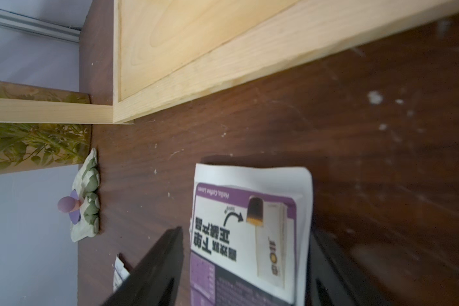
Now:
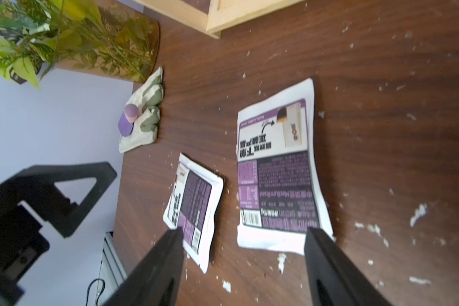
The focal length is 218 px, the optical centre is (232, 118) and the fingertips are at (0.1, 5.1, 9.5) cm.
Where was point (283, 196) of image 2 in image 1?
out of view
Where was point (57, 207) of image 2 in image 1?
out of view
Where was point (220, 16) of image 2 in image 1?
[121, 109]
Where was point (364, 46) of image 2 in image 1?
[241, 158]
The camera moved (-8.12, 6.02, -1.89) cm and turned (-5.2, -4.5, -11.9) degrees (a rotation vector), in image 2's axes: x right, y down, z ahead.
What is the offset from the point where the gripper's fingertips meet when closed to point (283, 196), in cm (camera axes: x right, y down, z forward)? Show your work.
In image 1: out of view, so can't triangulate
Estimated depth ≈ 17.5 cm
Right of the camera ≈ 4.1 cm
Down from the camera ≈ 5.8 cm
Offset = (right, down, depth) − fingertips = (4.1, 5.8, 17.5) − (0.1, 5.1, 9.5) = (4.0, 0.7, 8.0) cm
If I closed now, would that point be between the fingertips? no
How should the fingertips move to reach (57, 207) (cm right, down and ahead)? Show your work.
In image 1: out of view, so can't triangulate
Estimated depth ≈ 19.0 cm
Right of the camera ≈ -15.3 cm
Down from the camera ≈ 7.2 cm
Offset = (right, down, depth) − fingertips = (-15.3, 7.2, 19.0) − (0.1, 5.1, 9.5) = (-15.4, 2.1, 9.5) cm
If I closed now, would that point be between the fingertips? no
